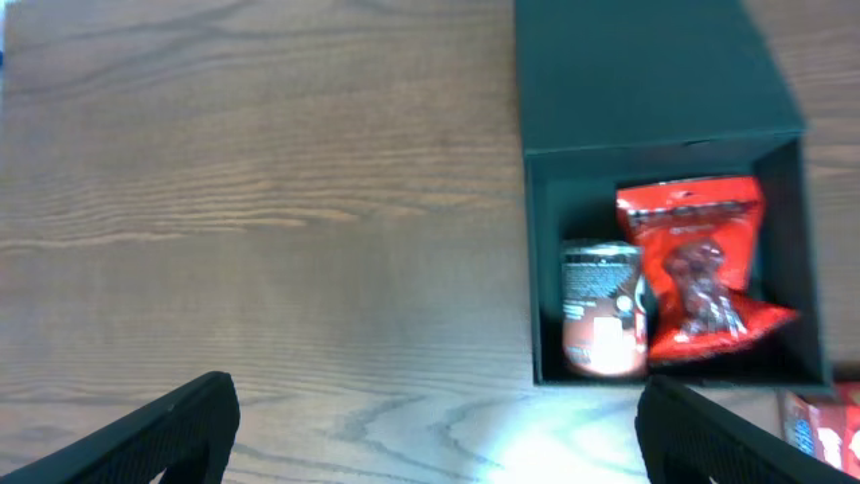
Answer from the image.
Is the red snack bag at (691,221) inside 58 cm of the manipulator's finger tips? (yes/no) yes
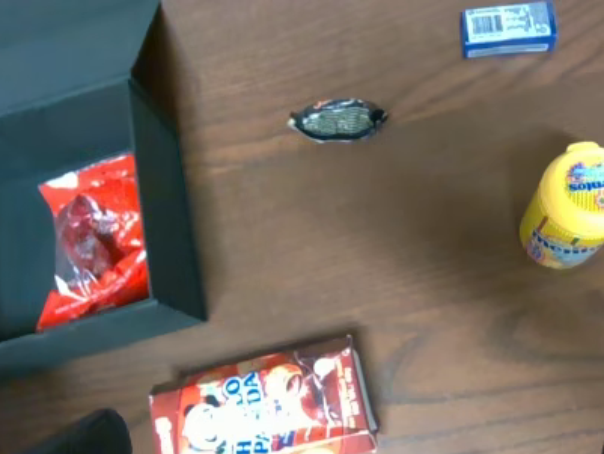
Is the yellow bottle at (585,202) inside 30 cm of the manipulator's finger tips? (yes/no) yes
